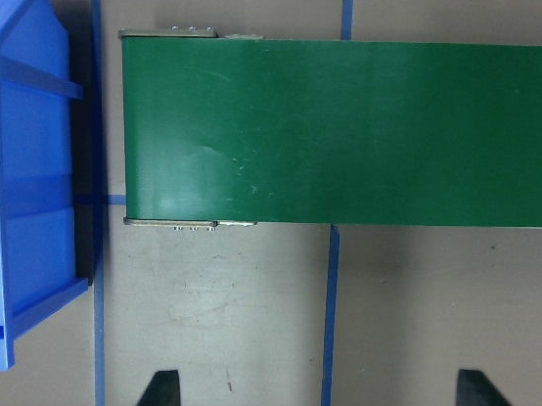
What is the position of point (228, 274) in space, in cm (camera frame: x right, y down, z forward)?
(-4.4, 7.3, 46.6)

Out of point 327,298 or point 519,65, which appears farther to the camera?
point 327,298

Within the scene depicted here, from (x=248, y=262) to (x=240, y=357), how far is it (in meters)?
0.10

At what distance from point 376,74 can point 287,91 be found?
0.244 feet

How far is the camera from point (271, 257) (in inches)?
18.19

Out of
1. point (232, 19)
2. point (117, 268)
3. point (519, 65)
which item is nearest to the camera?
point (519, 65)

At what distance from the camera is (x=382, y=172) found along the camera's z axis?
0.38 m

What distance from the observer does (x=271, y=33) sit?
440 mm

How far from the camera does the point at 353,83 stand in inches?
14.76

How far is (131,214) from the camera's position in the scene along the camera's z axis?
1.293 ft

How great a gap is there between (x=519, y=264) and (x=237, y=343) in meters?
0.30

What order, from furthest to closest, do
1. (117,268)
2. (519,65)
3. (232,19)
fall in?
(117,268) > (232,19) > (519,65)

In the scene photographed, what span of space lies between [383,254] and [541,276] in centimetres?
16.4

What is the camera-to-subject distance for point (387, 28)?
434 millimetres

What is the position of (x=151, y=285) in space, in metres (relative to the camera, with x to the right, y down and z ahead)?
(-0.123, 0.085, 0.470)

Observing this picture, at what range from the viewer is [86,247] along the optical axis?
0.47 m

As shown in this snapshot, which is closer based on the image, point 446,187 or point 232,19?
point 446,187

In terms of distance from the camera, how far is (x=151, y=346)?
1.564 feet

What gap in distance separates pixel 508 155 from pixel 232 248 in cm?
26.8

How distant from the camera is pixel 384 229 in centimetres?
45.4

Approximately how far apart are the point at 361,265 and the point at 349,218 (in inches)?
3.68

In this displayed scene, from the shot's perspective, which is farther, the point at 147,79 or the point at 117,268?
the point at 117,268

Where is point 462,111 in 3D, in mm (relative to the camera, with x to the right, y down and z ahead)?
(158, -76, 373)
